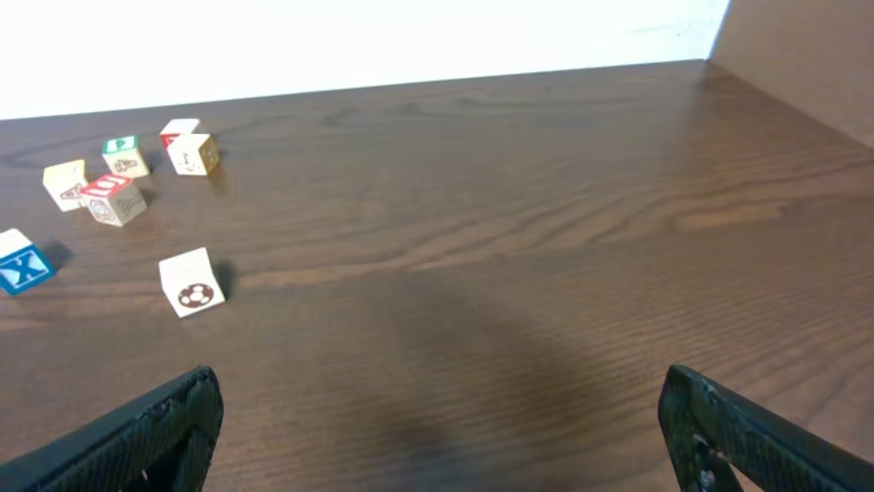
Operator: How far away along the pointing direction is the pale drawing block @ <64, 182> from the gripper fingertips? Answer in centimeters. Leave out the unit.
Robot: 28.7
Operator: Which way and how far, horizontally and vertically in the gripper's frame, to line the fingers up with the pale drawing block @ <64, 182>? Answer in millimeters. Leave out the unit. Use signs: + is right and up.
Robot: -315, -36
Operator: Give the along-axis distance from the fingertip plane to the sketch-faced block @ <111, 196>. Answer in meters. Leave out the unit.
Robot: 0.266
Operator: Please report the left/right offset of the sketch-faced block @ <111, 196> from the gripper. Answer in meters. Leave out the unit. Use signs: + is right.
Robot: -0.263
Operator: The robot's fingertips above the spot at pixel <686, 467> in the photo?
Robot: yes
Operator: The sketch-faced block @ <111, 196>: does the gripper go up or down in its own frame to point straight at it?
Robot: down
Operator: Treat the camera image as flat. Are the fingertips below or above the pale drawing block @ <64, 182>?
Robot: below
